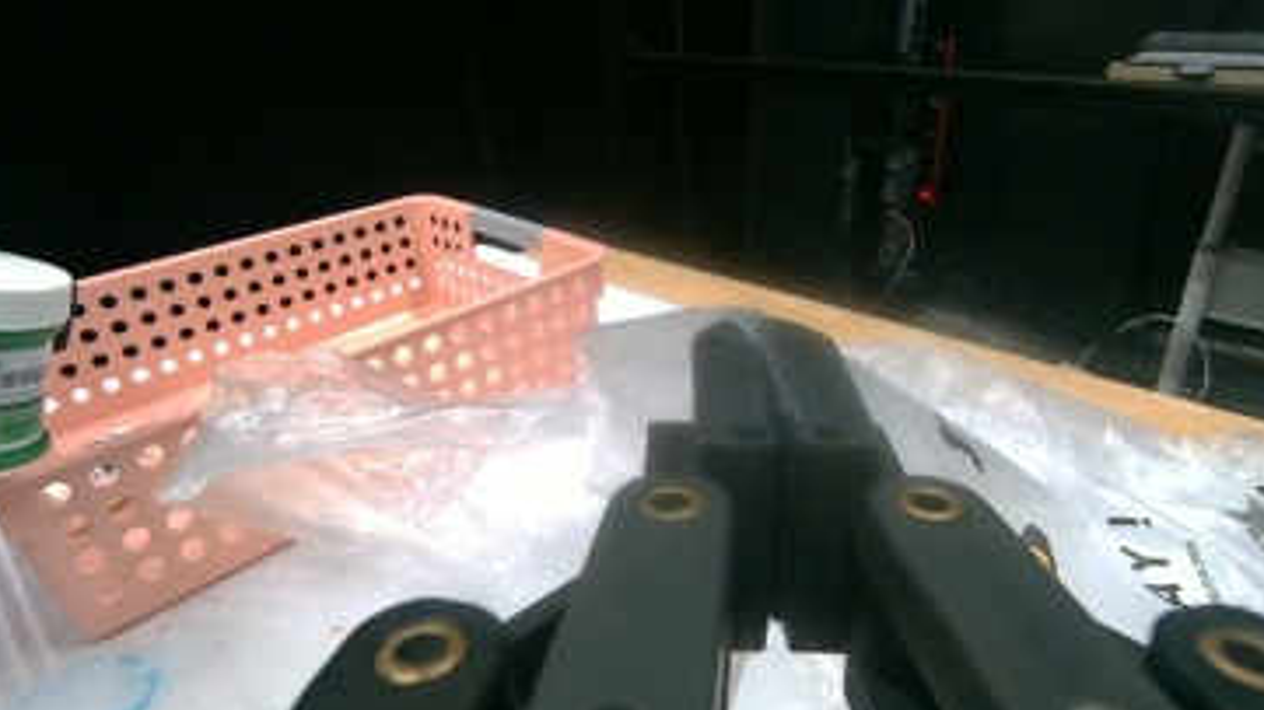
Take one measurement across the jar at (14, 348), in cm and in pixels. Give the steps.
True size ≈ 6.0 cm
Endpoints: (14, 257), (14, 466)
Size in pixels = 466 - 257 = 209 px
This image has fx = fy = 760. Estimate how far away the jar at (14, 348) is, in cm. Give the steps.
Depth = focal length * true size / size in pixels = 760 * 6.0 / 209 = 21.8 cm
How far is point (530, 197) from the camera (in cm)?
162.3
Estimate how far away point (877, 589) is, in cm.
7.0
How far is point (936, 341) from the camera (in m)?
0.517
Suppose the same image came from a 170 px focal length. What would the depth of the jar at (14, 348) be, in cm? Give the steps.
Depth = focal length * true size / size in pixels = 170 * 6.0 / 209 = 4.9 cm
